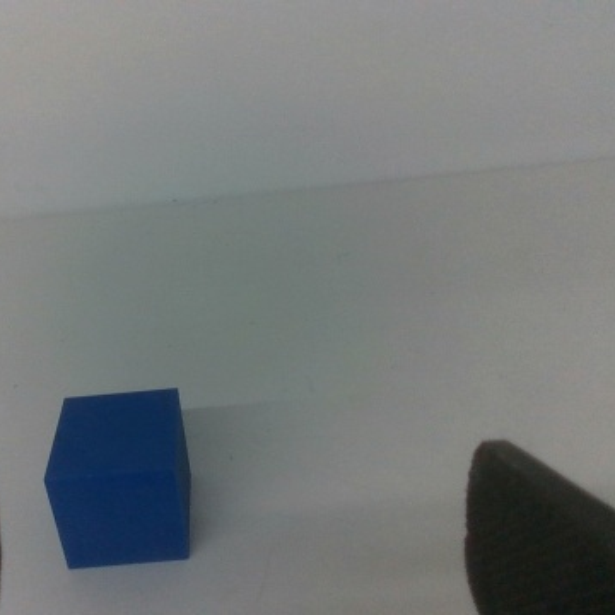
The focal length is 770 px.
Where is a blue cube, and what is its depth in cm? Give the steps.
Position in the image: (117, 479)
Edges: (110, 396), (124, 563)
Span in the image = sqrt((124 - 110)^2 + (563 - 396)^2) = 168 px
Real span: about 6.7 cm
Depth = focal length * real span / span in the image = 770 * 6.7 / 168 = 30.7 cm
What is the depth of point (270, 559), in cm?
31.2
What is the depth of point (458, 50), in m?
0.56
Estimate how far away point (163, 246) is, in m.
0.56
